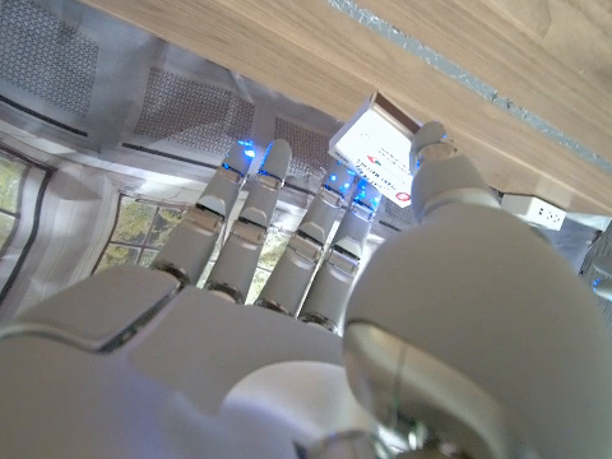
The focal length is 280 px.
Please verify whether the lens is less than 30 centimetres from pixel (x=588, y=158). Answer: no
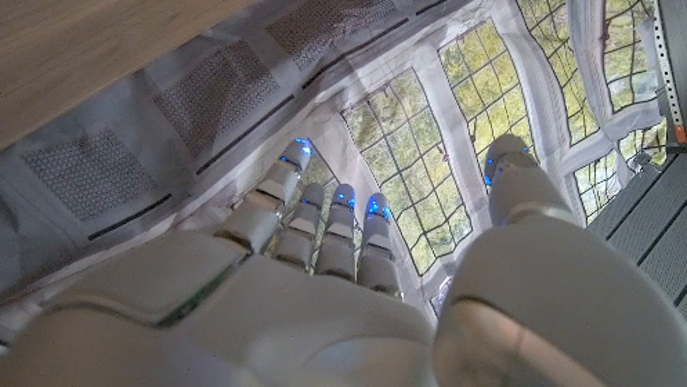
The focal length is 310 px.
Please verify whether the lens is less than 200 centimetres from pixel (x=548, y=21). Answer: yes
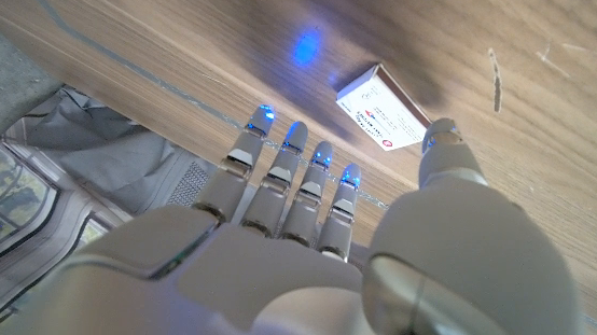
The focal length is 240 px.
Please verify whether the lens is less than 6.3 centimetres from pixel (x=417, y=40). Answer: no
